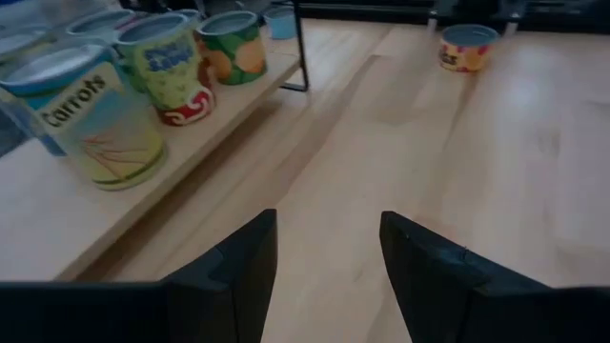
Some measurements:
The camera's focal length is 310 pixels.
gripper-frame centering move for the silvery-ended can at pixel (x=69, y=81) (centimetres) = left 16; up 5
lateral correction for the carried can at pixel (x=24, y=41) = left
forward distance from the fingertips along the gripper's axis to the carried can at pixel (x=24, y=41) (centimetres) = 17
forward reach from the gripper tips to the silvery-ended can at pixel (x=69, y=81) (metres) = 0.10
